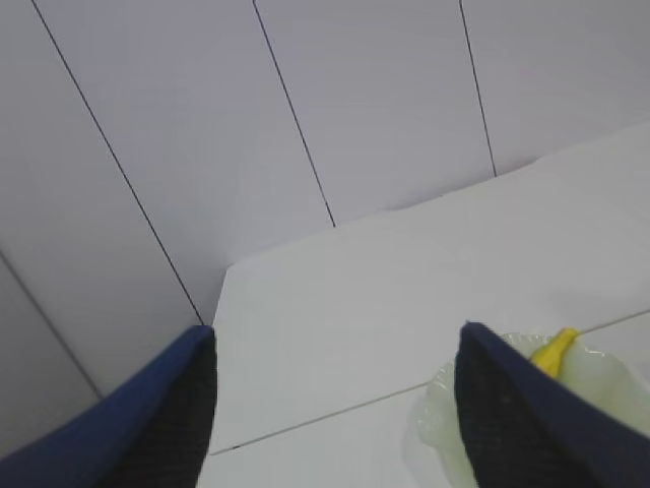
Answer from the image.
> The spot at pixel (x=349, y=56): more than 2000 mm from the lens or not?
No.
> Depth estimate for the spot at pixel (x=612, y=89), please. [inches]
44.4
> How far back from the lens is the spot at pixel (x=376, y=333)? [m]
0.787
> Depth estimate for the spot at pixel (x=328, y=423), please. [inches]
25.5
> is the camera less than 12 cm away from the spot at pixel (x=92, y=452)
Yes.
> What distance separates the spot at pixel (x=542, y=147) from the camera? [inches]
46.1
